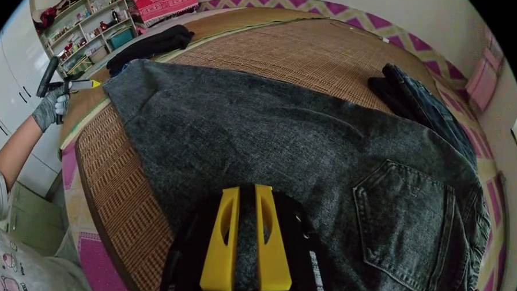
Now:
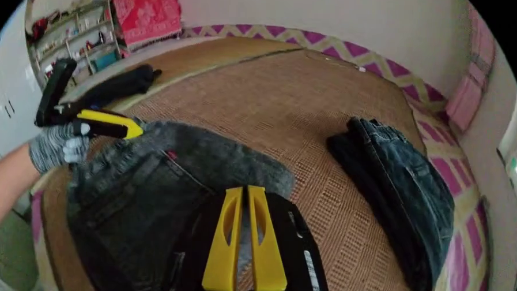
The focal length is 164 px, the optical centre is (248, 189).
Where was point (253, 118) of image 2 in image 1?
[300, 65]
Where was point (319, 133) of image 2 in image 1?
[359, 81]
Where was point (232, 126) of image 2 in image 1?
[282, 69]
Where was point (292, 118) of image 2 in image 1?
[334, 67]
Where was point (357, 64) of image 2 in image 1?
[380, 36]
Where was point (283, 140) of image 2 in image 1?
[331, 82]
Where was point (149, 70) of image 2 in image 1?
[185, 29]
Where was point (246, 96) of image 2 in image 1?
[287, 49]
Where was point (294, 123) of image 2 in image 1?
[336, 72]
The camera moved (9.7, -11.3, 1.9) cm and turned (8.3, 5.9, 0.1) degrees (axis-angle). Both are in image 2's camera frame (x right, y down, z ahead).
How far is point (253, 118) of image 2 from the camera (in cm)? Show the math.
In image 1: (300, 65)
Lens distortion: too large to triangulate
Depth by eye ≈ 44.9 cm
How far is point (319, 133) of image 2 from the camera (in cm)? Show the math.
In image 1: (359, 81)
Lens distortion: too large to triangulate
Depth by eye ≈ 42.7 cm
